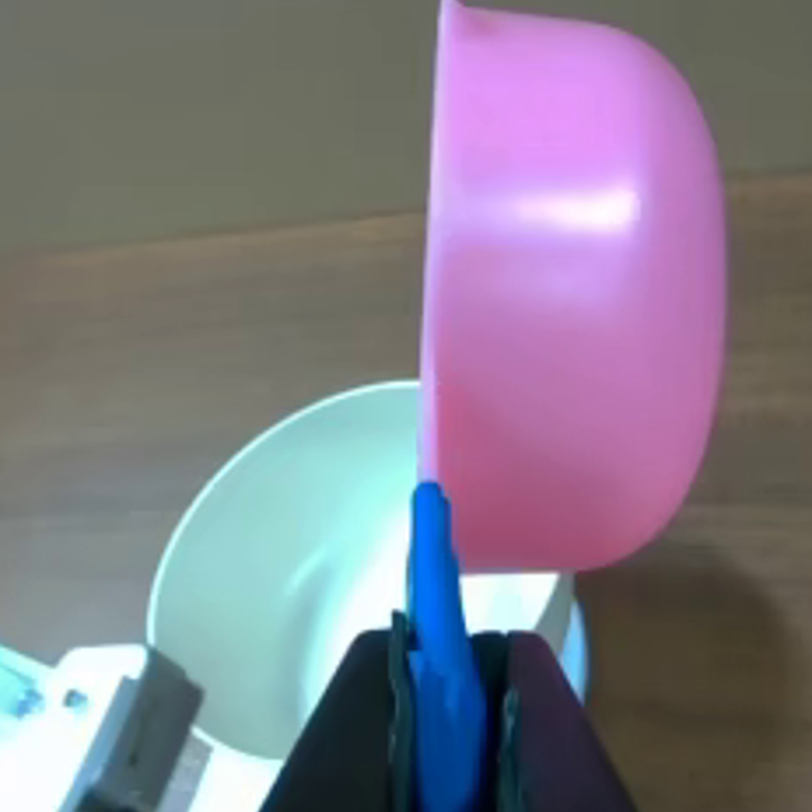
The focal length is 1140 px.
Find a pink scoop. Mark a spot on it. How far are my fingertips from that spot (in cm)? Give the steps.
Where the fingertips would meet: pixel (451, 688), depth ≈ 9.5 cm
Pink scoop: pixel (572, 330), depth ≈ 10.7 cm
Ahead = object depth - fingertip depth = 10.7 - 9.5 = 1.2 cm
Right of the fingertips ≈ 1.1 cm
Down from the fingertips ≈ -2.9 cm
Distance = √(ahead² + right² + down²) = √(1.2² + 1.1² + (-2.9)²) = 3.3 cm
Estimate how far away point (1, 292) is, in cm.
85.1
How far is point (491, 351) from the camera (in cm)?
10.8
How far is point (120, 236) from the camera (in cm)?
83.9
